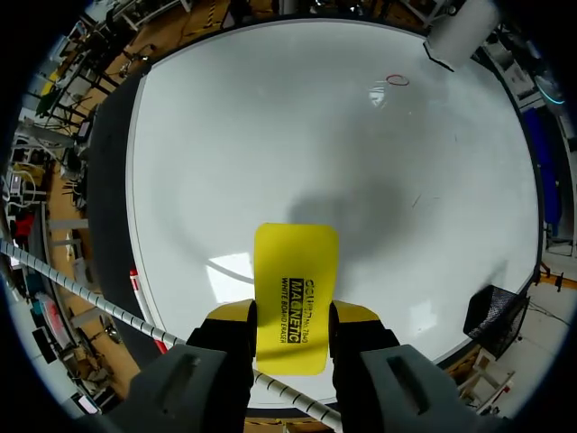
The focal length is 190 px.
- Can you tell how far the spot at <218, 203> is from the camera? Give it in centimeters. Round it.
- 18 centimeters
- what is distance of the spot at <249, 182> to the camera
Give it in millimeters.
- 177 millimeters
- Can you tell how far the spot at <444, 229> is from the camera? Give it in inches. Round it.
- 7 inches
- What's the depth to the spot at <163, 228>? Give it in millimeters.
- 179 millimeters
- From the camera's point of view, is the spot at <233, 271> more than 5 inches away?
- yes
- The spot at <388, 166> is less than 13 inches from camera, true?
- yes
